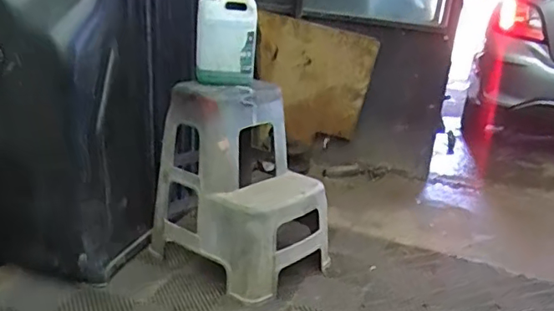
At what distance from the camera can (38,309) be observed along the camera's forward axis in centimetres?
157.7

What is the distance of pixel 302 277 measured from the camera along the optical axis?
6.032 ft

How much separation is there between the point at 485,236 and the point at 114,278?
1737 millimetres

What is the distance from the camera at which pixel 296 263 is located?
5.877 feet

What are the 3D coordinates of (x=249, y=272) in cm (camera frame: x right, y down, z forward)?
(-8.7, 37.3, 171.7)

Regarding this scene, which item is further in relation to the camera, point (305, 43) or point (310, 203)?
point (305, 43)

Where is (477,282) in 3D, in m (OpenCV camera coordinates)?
(0.723, 0.459, 1.944)

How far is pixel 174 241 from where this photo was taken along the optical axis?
188.8 cm

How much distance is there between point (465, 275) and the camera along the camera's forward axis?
2.00 m

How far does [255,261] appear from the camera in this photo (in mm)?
1709

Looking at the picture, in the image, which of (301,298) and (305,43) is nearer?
(301,298)

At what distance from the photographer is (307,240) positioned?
1828 mm

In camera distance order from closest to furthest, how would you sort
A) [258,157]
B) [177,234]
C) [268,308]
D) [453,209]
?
1. [268,308]
2. [177,234]
3. [258,157]
4. [453,209]

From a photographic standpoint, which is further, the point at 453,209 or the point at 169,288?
the point at 453,209

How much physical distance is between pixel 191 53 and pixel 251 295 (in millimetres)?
803

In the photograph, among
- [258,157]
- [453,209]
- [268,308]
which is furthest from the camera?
[453,209]

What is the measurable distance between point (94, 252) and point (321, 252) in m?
0.75

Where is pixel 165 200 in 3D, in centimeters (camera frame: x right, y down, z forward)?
(-39.5, 16.0, 194.3)

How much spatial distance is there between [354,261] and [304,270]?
27.5 cm

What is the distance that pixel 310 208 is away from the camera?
1848 mm

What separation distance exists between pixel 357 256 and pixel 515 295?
1.869 feet

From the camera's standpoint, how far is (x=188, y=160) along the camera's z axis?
2002 millimetres

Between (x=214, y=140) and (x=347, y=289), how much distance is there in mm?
675
